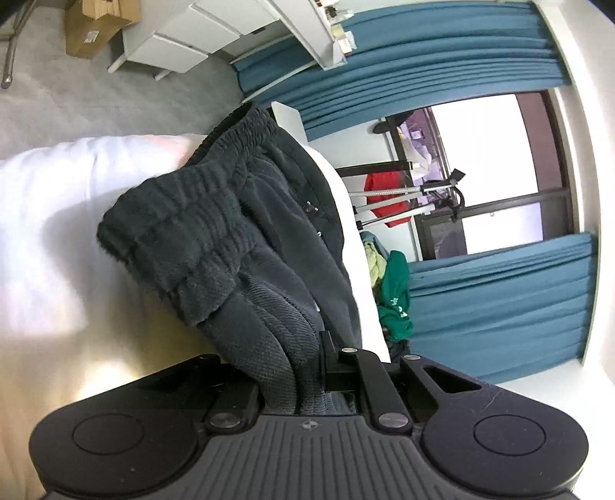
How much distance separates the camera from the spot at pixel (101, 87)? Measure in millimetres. 738 millimetres, roughly.
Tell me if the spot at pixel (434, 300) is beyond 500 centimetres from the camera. no
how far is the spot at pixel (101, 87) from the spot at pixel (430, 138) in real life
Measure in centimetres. About 218 centimetres.
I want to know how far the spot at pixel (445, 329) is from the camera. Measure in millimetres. Roughly 2238 millimetres from the viewpoint.
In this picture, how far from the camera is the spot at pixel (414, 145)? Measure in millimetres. Somewhere near 2015 millimetres.
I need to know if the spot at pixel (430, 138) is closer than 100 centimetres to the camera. no
